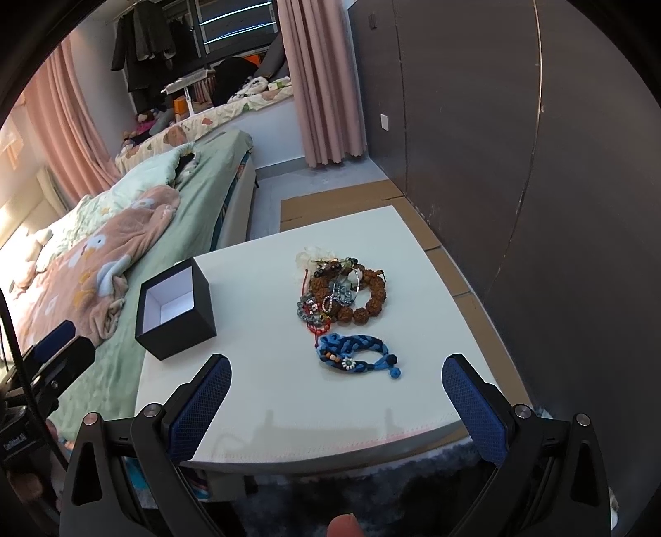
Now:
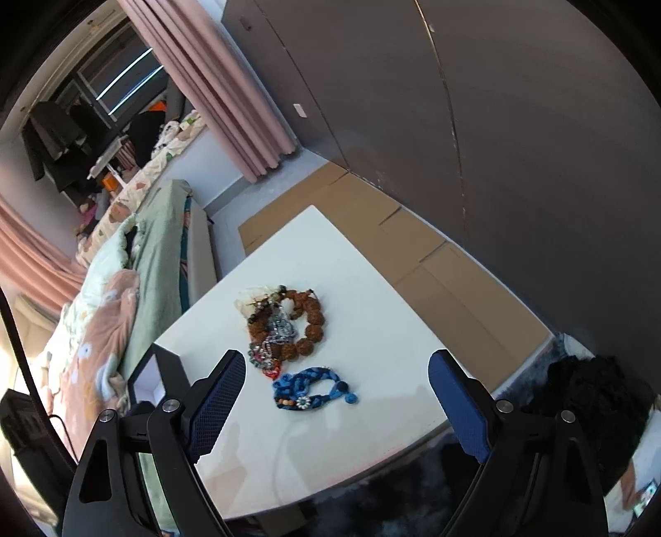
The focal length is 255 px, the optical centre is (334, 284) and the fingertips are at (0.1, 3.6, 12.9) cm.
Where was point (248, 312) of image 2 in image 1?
[310, 267]
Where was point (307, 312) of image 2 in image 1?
[371, 288]
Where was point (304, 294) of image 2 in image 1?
[373, 272]
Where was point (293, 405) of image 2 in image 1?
[338, 363]
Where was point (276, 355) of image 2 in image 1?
[332, 313]
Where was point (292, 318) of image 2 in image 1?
[353, 289]
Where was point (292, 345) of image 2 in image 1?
[351, 310]
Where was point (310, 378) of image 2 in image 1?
[360, 344]
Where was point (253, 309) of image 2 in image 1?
[316, 267]
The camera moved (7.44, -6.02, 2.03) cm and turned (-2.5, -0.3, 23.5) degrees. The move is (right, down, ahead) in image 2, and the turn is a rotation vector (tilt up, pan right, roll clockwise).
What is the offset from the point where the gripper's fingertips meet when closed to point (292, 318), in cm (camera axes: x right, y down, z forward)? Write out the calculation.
Match in image 1: (353, 289)
Lens distortion: small
With the camera's turn undone = (353, 289) rotated by (2.5, 0.3, -23.5) degrees = (352, 270)
Disparity in x = 352 - 292 = 60 px
Pixels from centre = 352 - 334 = 18 px
Depth = (focal length * move right - pixels from centre * move ahead) / disparity = (255 * 7.44 - 18 * 2.03) / 60 = (1897.2 - 36.54) / 60 = 1860.66 / 60 = 31.0 cm
Right of the camera = (x - centre x) * depth / focal length = (292 - 334) * 31.0 / 255 = -5.1 cm
Down from the camera = (y - centre y) * depth / focal length = (318 - 284) * 31.0 / 255 = 4.1 cm
Offset = (right, down, depth) - fingertips = (-5.1, 4.1, 31.0) - (0.1, 3.6, 12.9) = (-5.2, 0.5, 18.1) cm
Between the fingers? no
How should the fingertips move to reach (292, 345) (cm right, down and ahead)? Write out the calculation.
Match in image 1: (351, 310)
Lens distortion: small
With the camera's turn undone = (351, 310) rotated by (2.5, 0.3, -23.5) degrees = (359, 290)
Disparity in x = 359 - 292 = 67 px
Pixels from centre = 359 - 334 = 25 px
Depth = (focal length * move right - pixels from centre * move ahead) / disparity = (255 * 7.44 - 25 * 2.03) / 67 = (1897.2 - 50.75) / 67 = 1846.45 / 67 = 27.6 cm
Right of the camera: about -4.7 cm
Down from the camera: about 6.8 cm
Offset = (right, down, depth) - fingertips = (-4.7, 6.8, 27.6) - (0.1, 3.6, 12.9) = (-4.8, 3.2, 14.7) cm
Between the fingers? no
